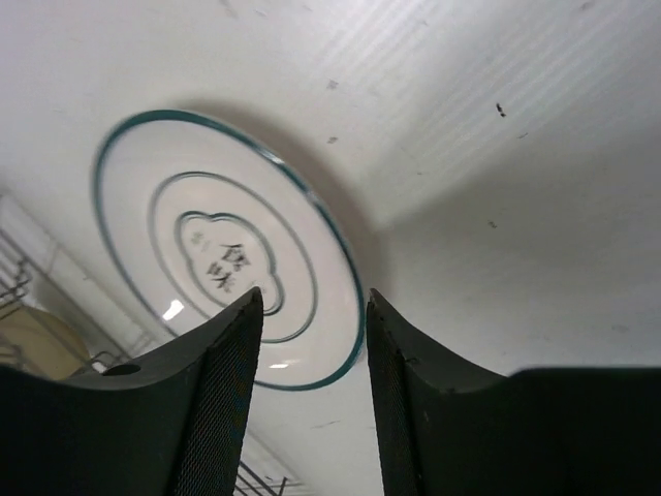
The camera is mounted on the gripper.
(1) Could you tell me how far apart the surface at <79, 95> and the surface at <492, 293> really are (millimetres)? Just the number.
Solution: 241
(2) Estimate the distance between the camera and the surface at <326, 421>. Give it in millimetres. Just the number.
Solution: 296
(3) Say the depth of the surface at <492, 293>. Give it in millimetres. Just the number.
Solution: 175
(4) Camera-wise, the surface at <256, 323> or the surface at <272, 181>, which is closer?
Solution: surface at <256, 323>
(5) From the camera, how far is the surface at <135, 91> (millimetres)? Just the number.
Solution: 202
